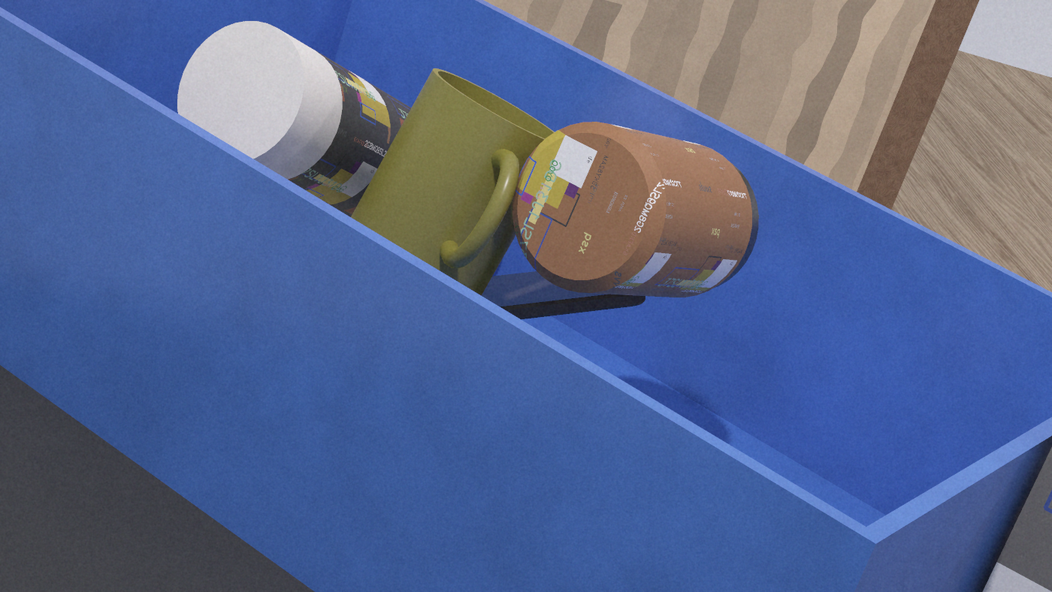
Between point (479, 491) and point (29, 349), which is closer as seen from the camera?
point (479, 491)

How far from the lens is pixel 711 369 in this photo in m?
1.240

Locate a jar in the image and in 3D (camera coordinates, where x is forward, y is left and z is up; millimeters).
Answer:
(633,212), at (962, -52, 40)

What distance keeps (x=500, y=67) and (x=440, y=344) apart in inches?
18.36

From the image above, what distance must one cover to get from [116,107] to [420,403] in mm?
216

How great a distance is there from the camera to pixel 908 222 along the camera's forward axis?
45.44 inches

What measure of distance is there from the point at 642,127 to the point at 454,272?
0.829ft

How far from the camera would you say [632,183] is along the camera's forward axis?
96.3cm

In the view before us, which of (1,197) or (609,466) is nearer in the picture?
(609,466)

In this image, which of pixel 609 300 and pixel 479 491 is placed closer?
pixel 479 491

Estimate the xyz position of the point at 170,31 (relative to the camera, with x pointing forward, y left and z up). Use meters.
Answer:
(1.219, 0.218, 0.162)

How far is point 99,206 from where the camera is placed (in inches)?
37.93

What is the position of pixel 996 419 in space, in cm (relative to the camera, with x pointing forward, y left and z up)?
(114.0, -26.9, -7.1)

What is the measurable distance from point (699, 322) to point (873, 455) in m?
0.137

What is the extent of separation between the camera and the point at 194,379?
0.945 m

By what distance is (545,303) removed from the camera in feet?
3.483

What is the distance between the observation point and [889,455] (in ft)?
3.875

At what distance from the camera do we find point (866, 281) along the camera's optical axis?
1.172m
